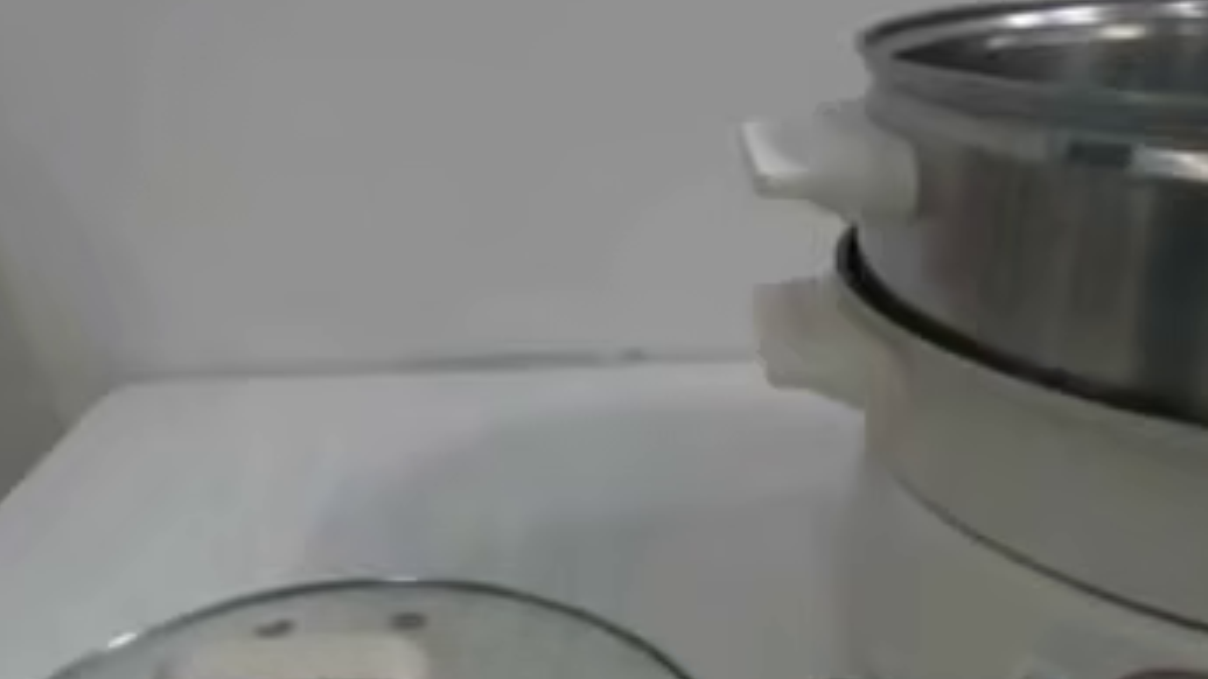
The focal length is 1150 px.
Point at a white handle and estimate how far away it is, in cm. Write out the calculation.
Location: (828, 162)
Endpoints: (752, 176), (911, 153)
Span in pixels = √((911 − 752)² + (176 − 153)²) = 161 px
Actual span ≈ 4.5 cm
Depth = focal length × actual span / span in pixels = 1150 × 4.5 / 161 = 32.1 cm
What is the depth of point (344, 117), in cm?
65.6
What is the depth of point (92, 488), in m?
0.594
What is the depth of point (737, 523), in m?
0.529
